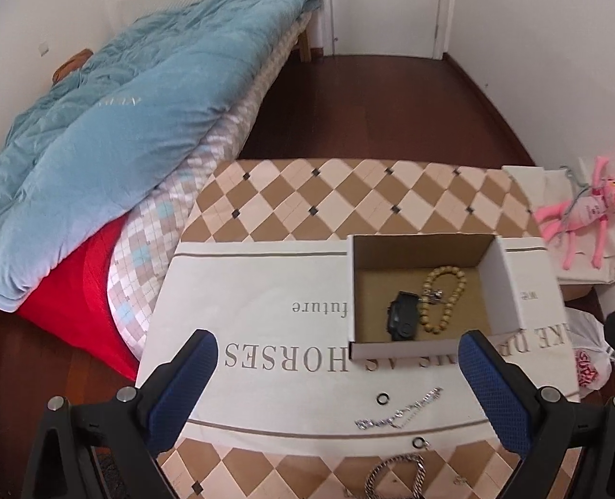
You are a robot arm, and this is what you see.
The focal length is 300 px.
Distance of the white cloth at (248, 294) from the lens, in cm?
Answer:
Approximately 36.4cm.
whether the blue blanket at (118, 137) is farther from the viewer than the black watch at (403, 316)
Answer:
Yep.
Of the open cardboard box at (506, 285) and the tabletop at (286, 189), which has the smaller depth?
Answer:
The open cardboard box.
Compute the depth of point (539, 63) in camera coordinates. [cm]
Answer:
Approximately 73.5cm.
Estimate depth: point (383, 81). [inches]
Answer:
Approximately 62.2in.
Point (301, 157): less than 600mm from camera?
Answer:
Nope.
